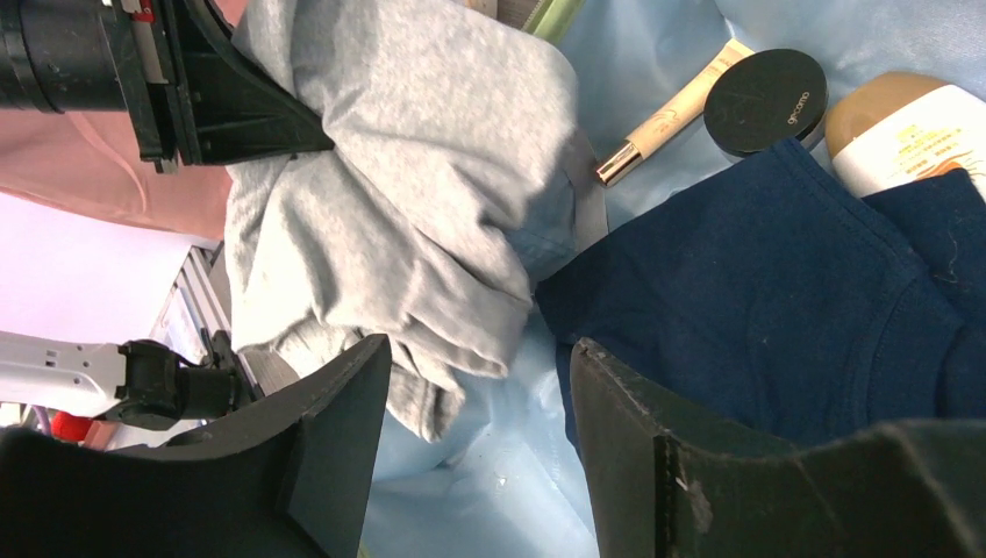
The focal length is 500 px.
[request] To centre the black round lid in the photo, should the black round lid be slid right or left, as seen from the camera?
[reply] Left.
[request] Counting pixel columns from the left edge, does the bottle seen at (905, 128) sit in a higher-numbered column than the tube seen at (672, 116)?
[reply] Yes.
[request] The arm nudges the bottle seen at (905, 128) directly toward the tube. In which image direction does the bottle seen at (905, 128) move, left or right?
[reply] Left.
[request] Is the black round lid lost if only the right half of the frame is kept?
[reply] No.
